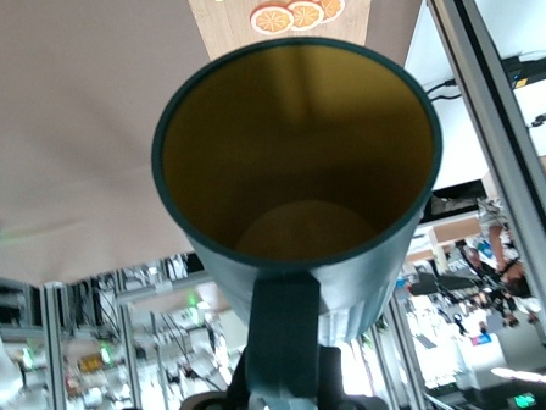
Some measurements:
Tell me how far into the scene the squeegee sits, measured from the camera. I don't see the squeegee anywhere in the frame.
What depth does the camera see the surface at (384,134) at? Its depth is about 164 mm.
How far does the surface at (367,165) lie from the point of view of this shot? Around 185 mm.
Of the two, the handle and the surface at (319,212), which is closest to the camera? The handle is nearer.
